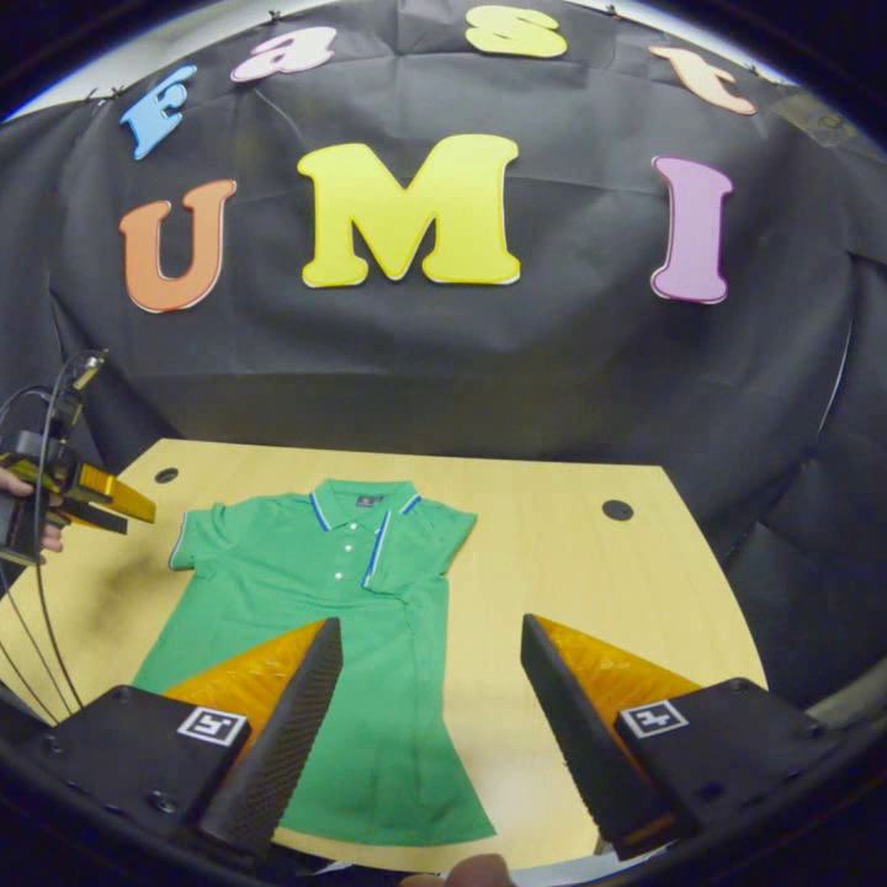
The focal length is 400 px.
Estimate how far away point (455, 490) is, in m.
0.650
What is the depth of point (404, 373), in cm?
66.6
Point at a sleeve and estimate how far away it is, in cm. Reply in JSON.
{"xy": [421, 540], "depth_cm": 53.2}
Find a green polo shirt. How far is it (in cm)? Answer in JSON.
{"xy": [340, 552], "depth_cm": 51.9}
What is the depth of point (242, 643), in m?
0.373
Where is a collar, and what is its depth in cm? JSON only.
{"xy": [399, 497], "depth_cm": 62.8}
